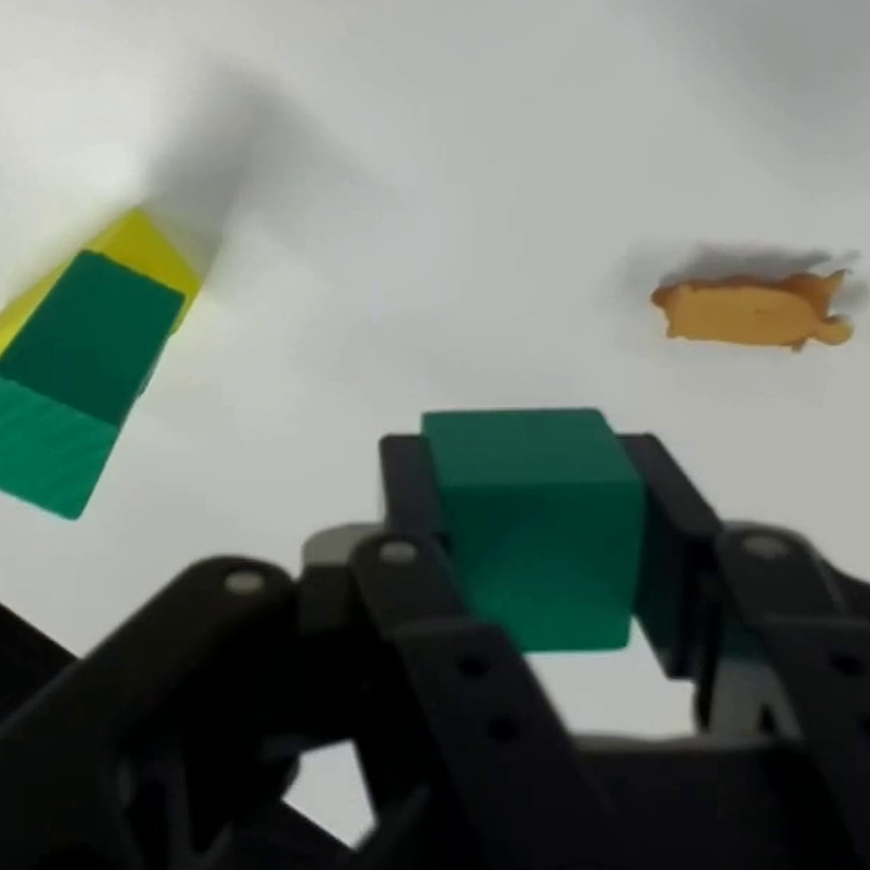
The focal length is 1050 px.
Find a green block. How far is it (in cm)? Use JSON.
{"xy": [539, 483], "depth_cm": 14.5}
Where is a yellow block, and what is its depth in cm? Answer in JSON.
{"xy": [131, 242], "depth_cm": 28.1}
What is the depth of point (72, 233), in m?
0.298
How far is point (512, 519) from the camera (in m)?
0.146
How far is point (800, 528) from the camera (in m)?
0.321
